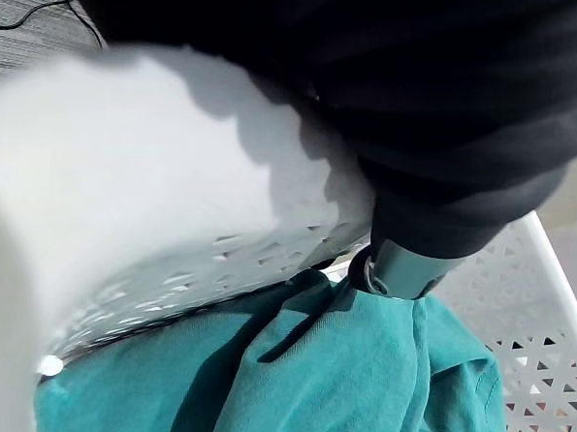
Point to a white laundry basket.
<125, 173>
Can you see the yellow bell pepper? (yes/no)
No.
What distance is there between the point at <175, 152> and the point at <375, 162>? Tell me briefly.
Best guess: 3.9 cm.
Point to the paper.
The camera can't see the paper from here.
